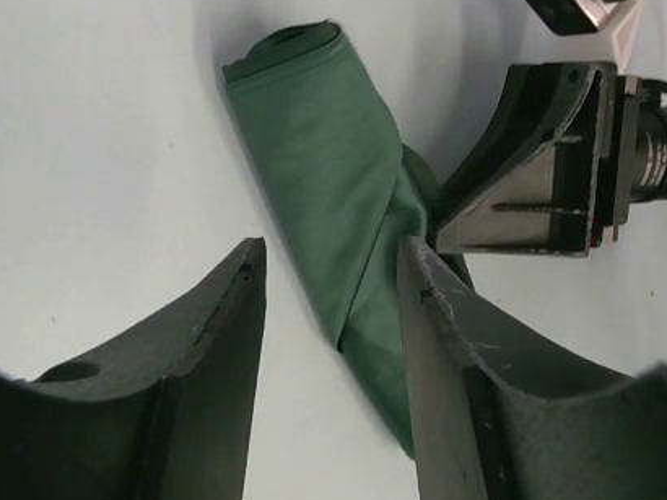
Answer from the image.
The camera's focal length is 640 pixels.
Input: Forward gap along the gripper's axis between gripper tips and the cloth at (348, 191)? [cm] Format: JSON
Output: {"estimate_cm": 11.6}
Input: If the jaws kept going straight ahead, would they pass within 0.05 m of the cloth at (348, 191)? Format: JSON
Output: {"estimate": false}
